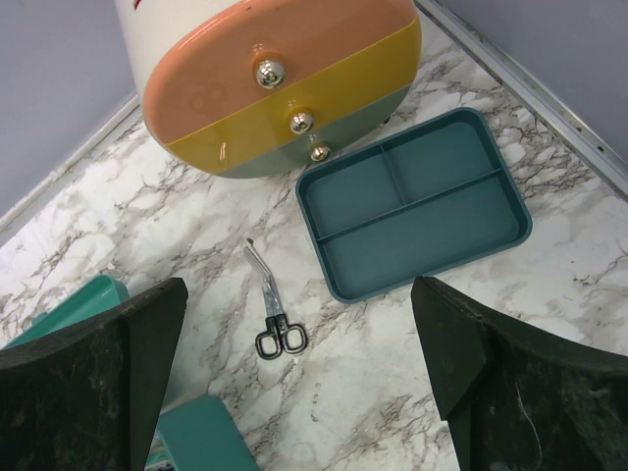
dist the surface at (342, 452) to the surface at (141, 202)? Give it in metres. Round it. 0.40 m
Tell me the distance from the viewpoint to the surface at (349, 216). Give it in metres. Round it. 0.45 m
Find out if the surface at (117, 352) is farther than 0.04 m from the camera Yes
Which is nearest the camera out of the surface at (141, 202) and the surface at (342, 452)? The surface at (342, 452)
